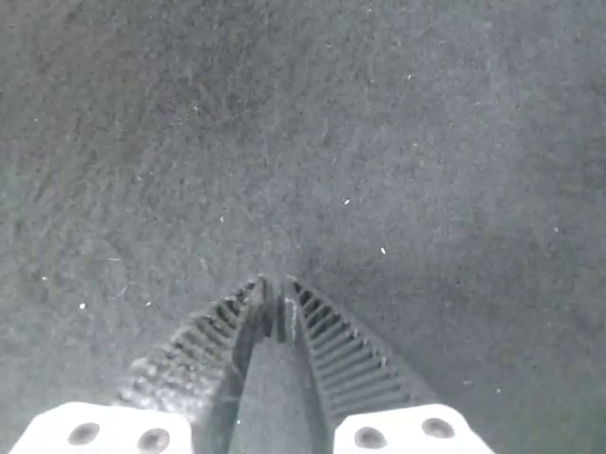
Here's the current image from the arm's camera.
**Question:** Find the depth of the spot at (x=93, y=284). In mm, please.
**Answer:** 139 millimetres

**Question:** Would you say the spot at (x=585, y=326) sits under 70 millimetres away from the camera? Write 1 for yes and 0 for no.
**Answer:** 0

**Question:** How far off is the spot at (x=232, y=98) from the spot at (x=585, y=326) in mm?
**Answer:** 132 millimetres

